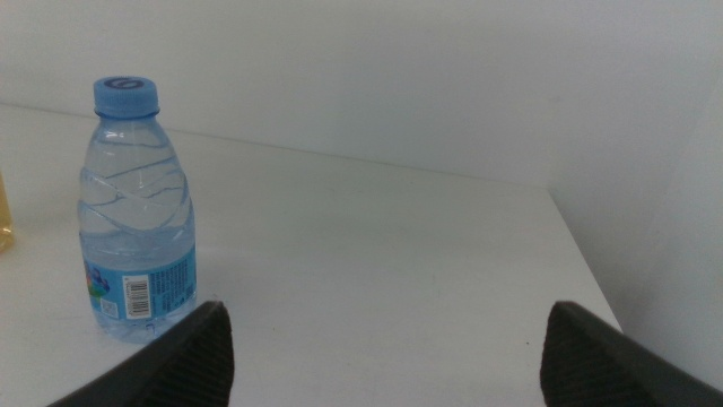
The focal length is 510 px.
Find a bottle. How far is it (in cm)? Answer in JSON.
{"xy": [133, 202], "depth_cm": 28.9}
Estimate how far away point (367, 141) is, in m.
0.639
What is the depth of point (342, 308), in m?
0.396
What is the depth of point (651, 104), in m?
0.591
